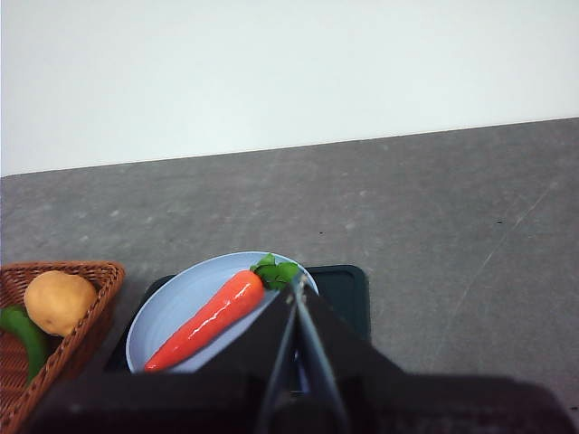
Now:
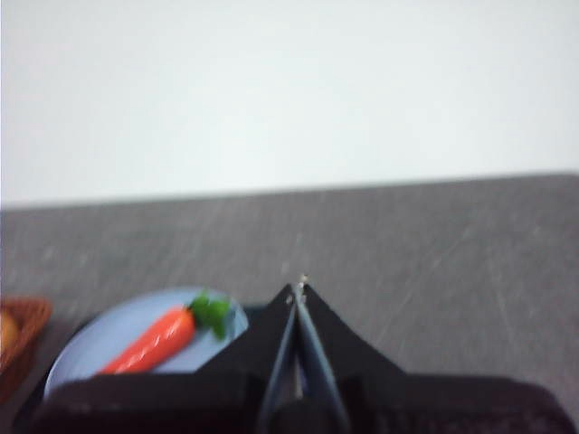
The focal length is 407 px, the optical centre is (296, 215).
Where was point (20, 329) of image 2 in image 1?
[97, 292]
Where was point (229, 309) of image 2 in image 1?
[297, 269]
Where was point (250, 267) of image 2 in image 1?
[313, 225]
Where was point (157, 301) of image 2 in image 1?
[224, 263]
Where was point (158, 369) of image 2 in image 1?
[231, 331]
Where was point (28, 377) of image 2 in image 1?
[108, 337]
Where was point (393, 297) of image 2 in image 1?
[471, 258]
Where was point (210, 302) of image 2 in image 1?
[277, 263]
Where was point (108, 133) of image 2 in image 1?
[161, 89]
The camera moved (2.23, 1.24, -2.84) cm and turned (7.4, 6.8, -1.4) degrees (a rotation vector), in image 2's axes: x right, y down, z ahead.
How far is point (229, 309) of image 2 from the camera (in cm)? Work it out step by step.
In image 1: (297, 269)
Lens distortion: small
With the camera's turn undone = (297, 269) rotated by (-7.4, -6.8, 1.4) degrees = (246, 324)
Parallax in x = 246 - 229 = 17 px
Pixels from centre = 246 - 296 = -50 px
Depth = (focal length * move right - pixels from centre * move ahead) / parallax = (407 * 2.23 - (-50) * (-2.84)) / 17 = (907.61 - 142) / 17 = 765.61 / 17 = 45.0 cm
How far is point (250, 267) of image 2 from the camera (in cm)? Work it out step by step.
In image 1: (313, 225)
Lens distortion: small
With the camera's turn undone = (313, 225) rotated by (-7.4, -6.8, 1.4) degrees = (264, 278)
Parallax in x = 264 - 250 = 14 px
Pixels from centre = 264 - 296 = -32 px
Depth = (focal length * move right - pixels from centre * move ahead) / parallax = (407 * 2.23 - (-32) * (-2.84)) / 14 = (907.61 - 90.88) / 14 = 816.73 / 14 = 58.3 cm
